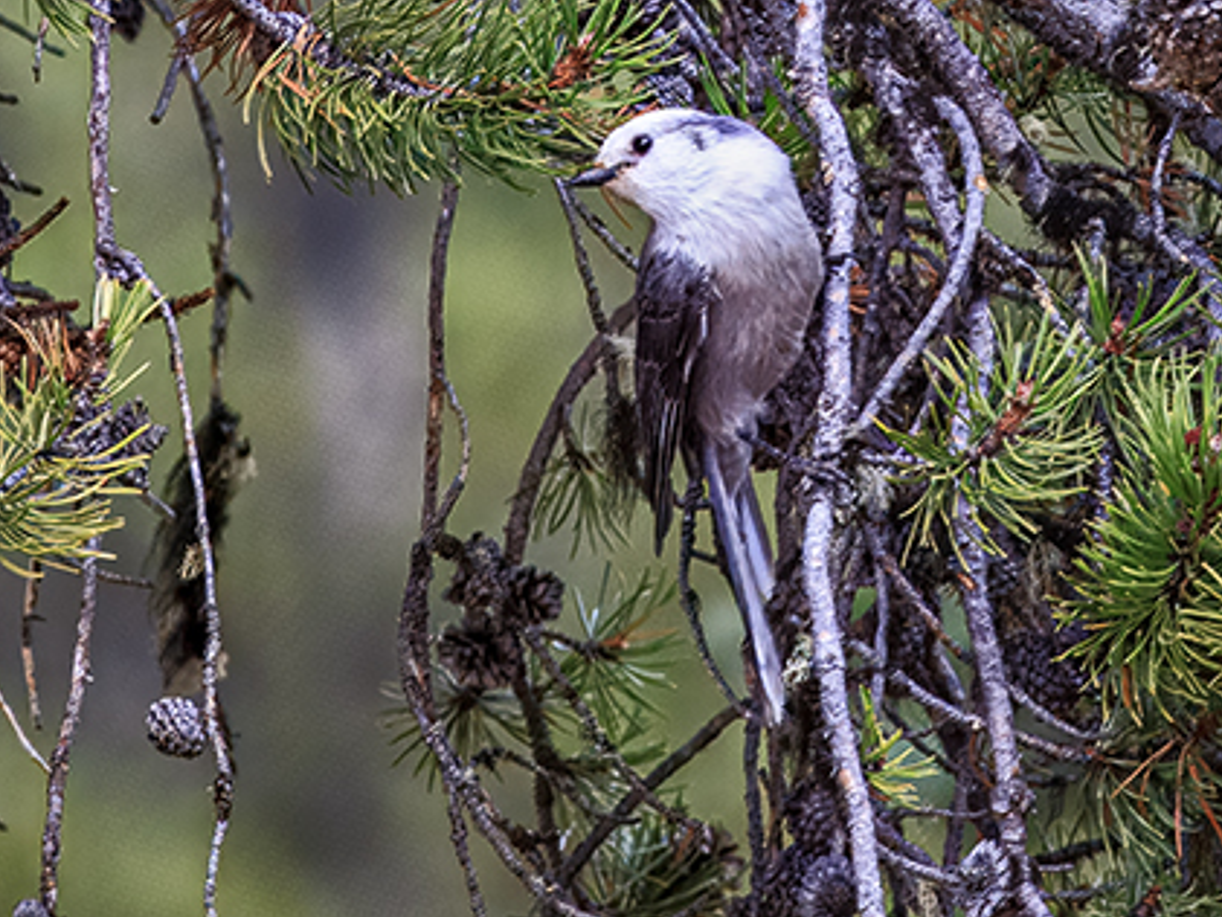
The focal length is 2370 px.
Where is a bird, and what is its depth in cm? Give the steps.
Location: (715, 323)
Opposite edges: (698, 114), (767, 724)
Size in the image = sqrt((767 - 698)^2 + (724 - 114)^2) = 614 px
Actual size ≈ 30.5 cm
Distance from the camera = focal length * actual size / size in the image = 2370 * 30.5 / 614 = 117.7 cm
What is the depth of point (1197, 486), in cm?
83.0
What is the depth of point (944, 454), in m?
0.866
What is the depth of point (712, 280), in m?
1.189
